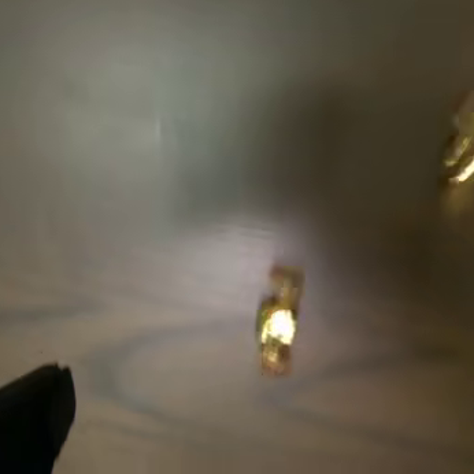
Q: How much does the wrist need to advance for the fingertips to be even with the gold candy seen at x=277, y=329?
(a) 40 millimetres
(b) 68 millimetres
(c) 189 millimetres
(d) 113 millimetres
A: (d) 113 millimetres
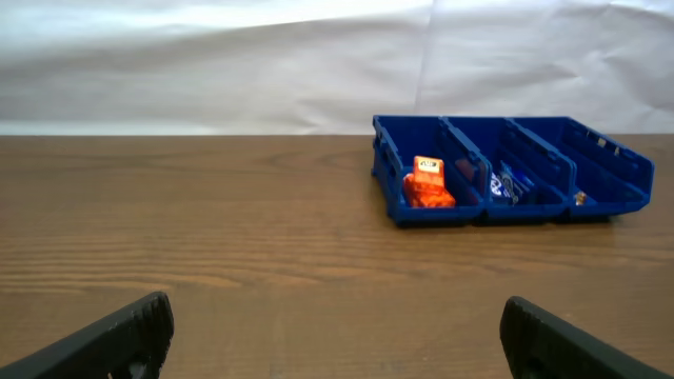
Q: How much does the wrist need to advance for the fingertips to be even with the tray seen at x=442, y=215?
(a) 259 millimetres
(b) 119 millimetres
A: (a) 259 millimetres
